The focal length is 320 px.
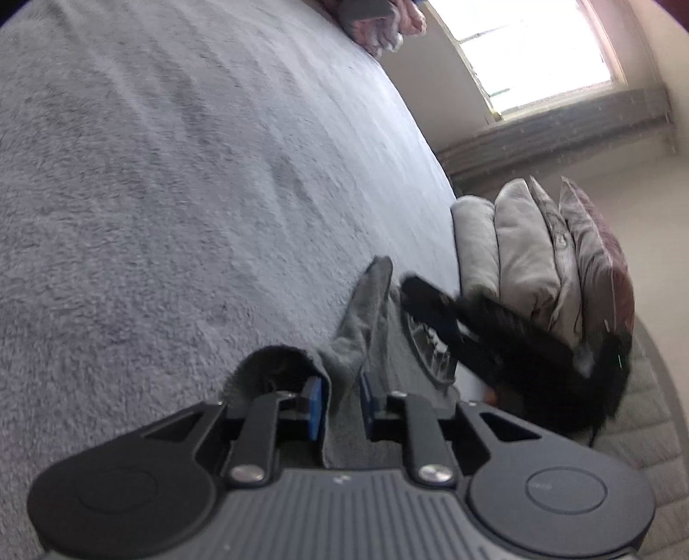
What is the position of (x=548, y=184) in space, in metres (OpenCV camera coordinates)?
(1.618, -0.928, 2.007)

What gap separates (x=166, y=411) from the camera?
0.354 ft

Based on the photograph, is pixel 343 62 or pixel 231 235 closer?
pixel 231 235

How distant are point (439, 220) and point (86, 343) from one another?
80.0 centimetres

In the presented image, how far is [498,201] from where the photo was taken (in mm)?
950

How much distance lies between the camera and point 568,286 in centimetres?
59.7

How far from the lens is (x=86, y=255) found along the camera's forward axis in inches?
3.74

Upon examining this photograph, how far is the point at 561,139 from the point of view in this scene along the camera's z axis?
1720mm

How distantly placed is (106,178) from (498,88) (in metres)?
2.773

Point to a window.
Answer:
[538,56]

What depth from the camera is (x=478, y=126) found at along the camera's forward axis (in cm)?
195.8

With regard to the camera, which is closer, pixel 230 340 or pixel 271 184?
pixel 230 340

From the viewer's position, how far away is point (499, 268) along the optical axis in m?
0.748

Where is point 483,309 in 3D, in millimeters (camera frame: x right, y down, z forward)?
(97, 5, 205)

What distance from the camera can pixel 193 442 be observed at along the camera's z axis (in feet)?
0.219

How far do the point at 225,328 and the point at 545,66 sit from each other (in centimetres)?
289.7

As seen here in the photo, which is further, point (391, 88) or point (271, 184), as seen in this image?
point (391, 88)

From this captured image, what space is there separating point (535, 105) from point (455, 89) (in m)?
0.703
